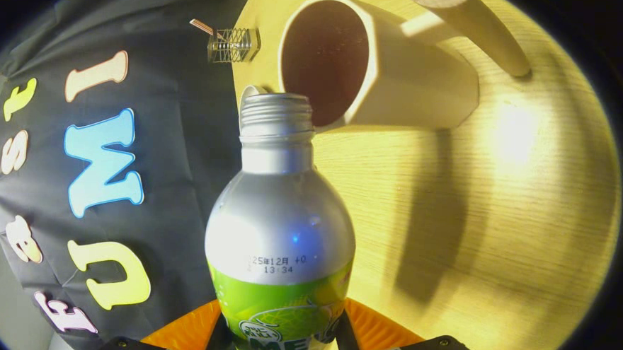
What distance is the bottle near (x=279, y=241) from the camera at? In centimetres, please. Around 7.3 centimetres
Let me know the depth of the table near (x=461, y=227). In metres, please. Around 0.167 metres
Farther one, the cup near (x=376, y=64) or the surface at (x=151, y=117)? The surface at (x=151, y=117)
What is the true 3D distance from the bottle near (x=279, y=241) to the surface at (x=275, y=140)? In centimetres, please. Around 4.0 centimetres
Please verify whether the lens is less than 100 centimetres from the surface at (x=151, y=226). Yes
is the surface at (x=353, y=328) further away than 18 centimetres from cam No
